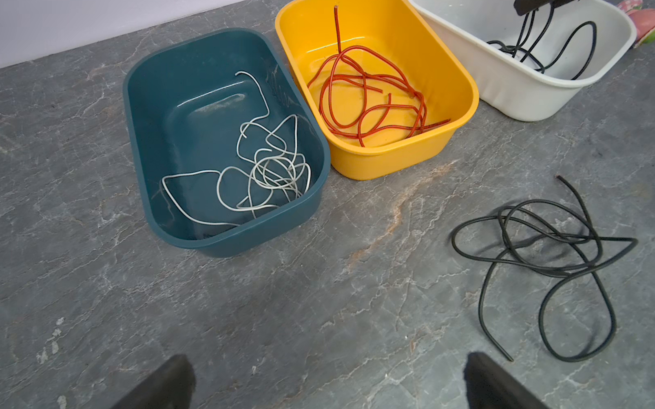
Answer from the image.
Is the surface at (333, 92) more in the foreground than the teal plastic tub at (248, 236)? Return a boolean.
False

